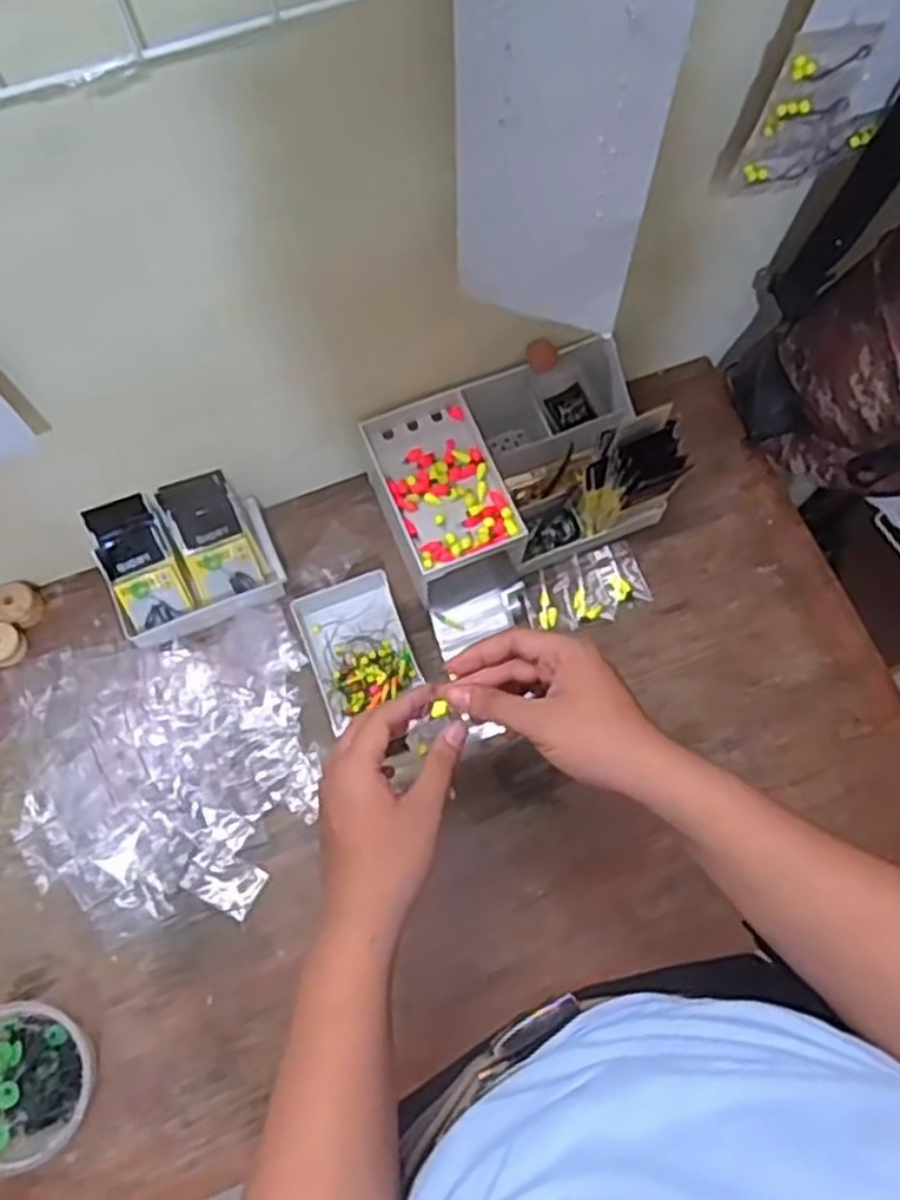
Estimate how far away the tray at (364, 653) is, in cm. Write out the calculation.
Edges: (333, 585), (376, 707)
True span ≈ 10.8 cm
Apparent span = √((376 - 333)² + (707 - 585)²) = 129 px
Focal length ≈ 880 px
Depth = focal length · true span / apparent span = 880 · 10.8 / 129 = 73.7 cm
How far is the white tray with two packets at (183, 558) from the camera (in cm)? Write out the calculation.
Edges: (105, 583), (267, 527)
True span ≈ 14.2 cm
Apparent span = √((267 - 105)² + (583 - 527)²) = 171 px
Depth = focal length · true span / apparent span = 880 · 14.2 / 171 = 73.1 cm
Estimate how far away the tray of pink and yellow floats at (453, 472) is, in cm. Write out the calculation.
Edges: (406, 405), (473, 558)
True span ≈ 13.6 cm
Apparent span = √((473 - 406)² + (558 - 405)²) = 167 px
Depth = focal length · true span / apparent span = 880 · 13.6 / 167 = 71.7 cm
